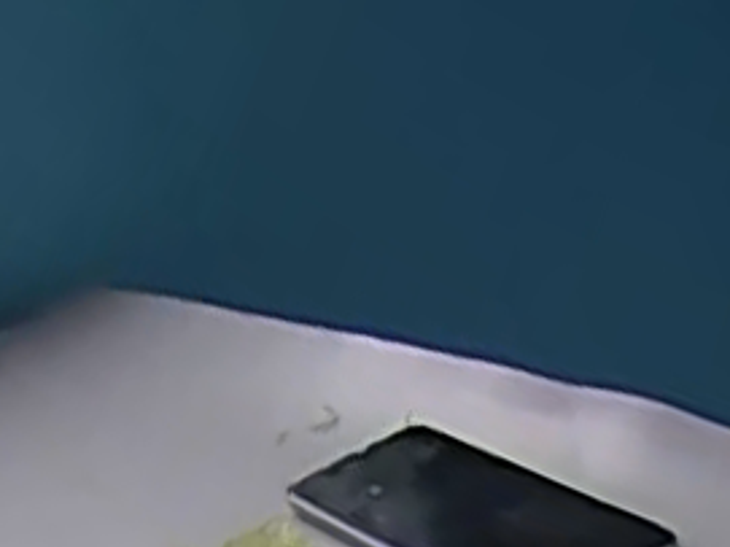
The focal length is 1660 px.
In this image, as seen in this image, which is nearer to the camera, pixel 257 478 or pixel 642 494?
pixel 642 494

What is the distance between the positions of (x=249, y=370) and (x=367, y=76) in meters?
0.681

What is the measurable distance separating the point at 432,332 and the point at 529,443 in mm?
1036

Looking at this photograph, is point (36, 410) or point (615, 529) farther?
point (36, 410)

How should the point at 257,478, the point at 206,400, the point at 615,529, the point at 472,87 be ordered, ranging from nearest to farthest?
the point at 615,529, the point at 257,478, the point at 206,400, the point at 472,87

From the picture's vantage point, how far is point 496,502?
641 millimetres

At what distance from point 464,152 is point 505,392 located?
31.61 inches

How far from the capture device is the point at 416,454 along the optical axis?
0.691 metres

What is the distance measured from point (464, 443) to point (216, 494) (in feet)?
0.349

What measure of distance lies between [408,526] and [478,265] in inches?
40.21

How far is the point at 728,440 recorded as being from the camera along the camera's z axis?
2.078 ft

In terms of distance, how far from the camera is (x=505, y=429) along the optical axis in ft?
2.270

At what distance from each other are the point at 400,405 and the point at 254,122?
0.809m

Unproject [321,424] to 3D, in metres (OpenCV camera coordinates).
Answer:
(-0.019, 0.068, 0.749)

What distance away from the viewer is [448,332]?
1.710m

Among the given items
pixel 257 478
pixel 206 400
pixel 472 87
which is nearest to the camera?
pixel 257 478

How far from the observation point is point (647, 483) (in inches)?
24.54

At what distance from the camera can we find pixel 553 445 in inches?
26.37

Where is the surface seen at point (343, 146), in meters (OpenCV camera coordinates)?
(-0.020, -0.117, 1.530)

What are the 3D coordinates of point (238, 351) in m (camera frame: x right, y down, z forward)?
(-0.062, 0.038, 0.818)

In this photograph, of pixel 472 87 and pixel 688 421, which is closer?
pixel 688 421

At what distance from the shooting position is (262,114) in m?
1.503

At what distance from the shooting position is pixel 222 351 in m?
0.822
